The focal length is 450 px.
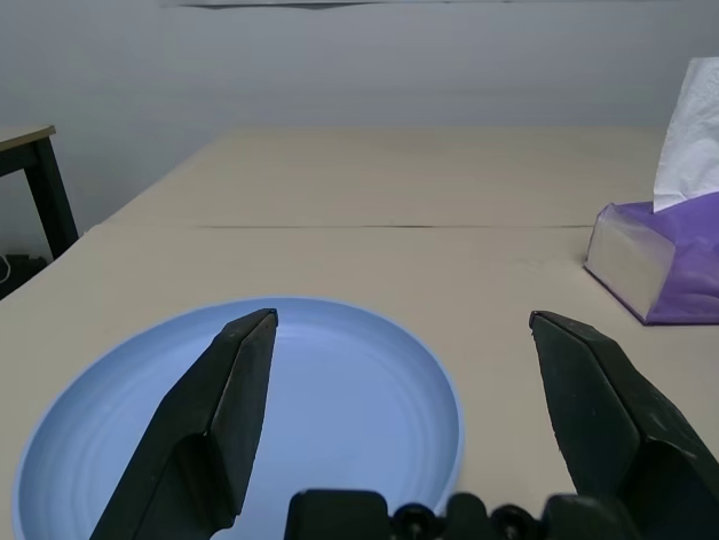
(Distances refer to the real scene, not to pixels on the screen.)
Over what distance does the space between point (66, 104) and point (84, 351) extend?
1.377 m

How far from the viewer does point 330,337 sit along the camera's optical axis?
27.5 centimetres

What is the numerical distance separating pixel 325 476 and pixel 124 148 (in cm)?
146.5

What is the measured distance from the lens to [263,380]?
0.356 feet

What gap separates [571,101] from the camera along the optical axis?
1.165m

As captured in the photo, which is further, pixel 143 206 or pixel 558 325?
pixel 143 206

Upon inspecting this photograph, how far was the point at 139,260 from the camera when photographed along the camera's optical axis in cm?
39.7

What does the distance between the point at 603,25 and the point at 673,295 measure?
1.065m

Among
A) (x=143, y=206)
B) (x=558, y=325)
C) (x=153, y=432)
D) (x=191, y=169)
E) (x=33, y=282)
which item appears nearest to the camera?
(x=153, y=432)

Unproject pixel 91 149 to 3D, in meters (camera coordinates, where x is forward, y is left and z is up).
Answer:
(1.397, 0.839, 0.376)

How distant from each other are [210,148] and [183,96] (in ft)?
1.913

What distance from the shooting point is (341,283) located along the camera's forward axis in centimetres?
36.1

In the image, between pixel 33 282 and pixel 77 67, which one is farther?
pixel 77 67

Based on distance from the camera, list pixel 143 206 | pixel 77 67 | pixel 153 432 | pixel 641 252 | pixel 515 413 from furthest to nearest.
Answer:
pixel 77 67, pixel 143 206, pixel 641 252, pixel 515 413, pixel 153 432

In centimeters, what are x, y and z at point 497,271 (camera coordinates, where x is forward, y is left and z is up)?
(38.2, -11.7, -0.1)

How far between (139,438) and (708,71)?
0.402m

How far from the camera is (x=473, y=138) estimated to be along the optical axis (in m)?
0.888

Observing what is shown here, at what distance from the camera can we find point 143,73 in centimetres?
125.9

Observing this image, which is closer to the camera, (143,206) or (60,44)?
(143,206)

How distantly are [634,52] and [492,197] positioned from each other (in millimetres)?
872

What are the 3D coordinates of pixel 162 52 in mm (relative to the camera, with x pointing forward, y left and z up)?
(1223, 540, 595)

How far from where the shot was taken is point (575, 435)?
0.302 ft

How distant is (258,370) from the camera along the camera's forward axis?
105 mm
